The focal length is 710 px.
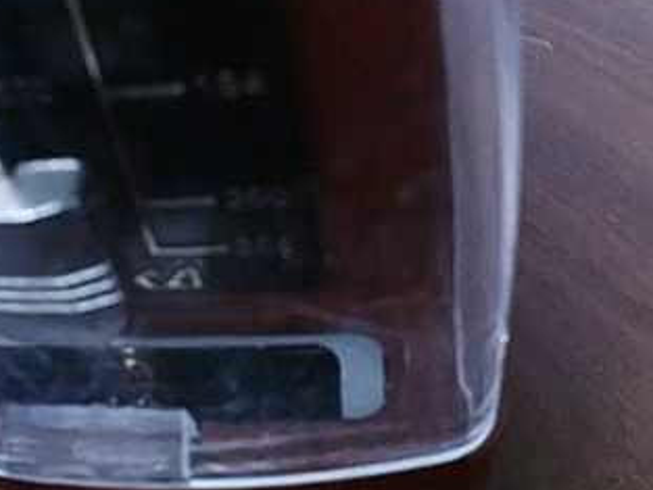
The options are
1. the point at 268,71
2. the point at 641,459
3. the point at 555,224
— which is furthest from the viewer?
the point at 555,224

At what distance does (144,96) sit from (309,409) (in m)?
0.032

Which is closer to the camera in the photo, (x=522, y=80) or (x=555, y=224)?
(x=555, y=224)

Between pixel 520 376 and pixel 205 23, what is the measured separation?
10.7cm

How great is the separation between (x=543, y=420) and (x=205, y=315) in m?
0.090

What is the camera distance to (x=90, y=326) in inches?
2.37

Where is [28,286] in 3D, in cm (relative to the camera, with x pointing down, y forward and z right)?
(0.4, 5.7, -2.6)

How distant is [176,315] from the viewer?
60 mm

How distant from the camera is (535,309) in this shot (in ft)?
0.461

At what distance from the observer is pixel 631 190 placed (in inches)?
6.07

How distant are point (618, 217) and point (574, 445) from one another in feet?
0.174

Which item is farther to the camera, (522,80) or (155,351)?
(522,80)

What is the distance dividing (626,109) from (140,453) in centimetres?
14.8

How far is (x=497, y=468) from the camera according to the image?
125 millimetres

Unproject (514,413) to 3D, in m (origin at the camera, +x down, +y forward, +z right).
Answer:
(0.032, 0.130, 0.036)

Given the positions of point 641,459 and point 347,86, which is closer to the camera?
point 347,86

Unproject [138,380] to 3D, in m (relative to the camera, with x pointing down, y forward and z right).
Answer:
(0.013, 0.063, -0.017)

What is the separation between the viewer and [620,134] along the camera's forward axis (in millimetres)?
163

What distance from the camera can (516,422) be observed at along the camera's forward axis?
129 millimetres

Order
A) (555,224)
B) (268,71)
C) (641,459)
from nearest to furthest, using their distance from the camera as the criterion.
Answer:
(268,71), (641,459), (555,224)

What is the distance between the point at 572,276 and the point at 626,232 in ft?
0.060

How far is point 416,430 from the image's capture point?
68 millimetres

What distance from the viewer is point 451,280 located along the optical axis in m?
0.060
